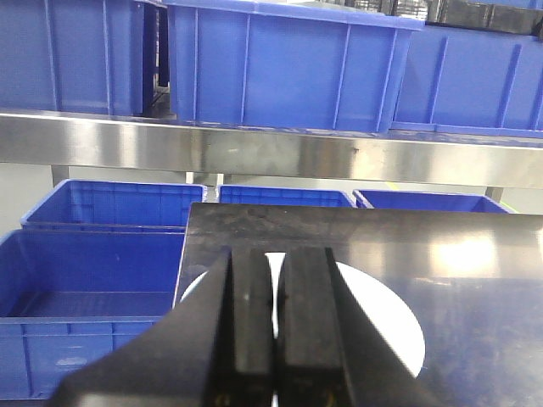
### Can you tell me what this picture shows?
A robot gripper's dark, blurry fingers are in front of a round white object on a shiny metal surface, with blue plastic bins around it and on a metal shelf above.

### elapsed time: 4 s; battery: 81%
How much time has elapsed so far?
4 seconds

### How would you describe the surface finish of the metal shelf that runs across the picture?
Smooth and shiny

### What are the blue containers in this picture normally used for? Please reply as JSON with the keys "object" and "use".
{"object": "blue bin", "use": "storing and carrying items"}

### What distance is the table at pixel (382, 263) from the camera at?
46.3 cm

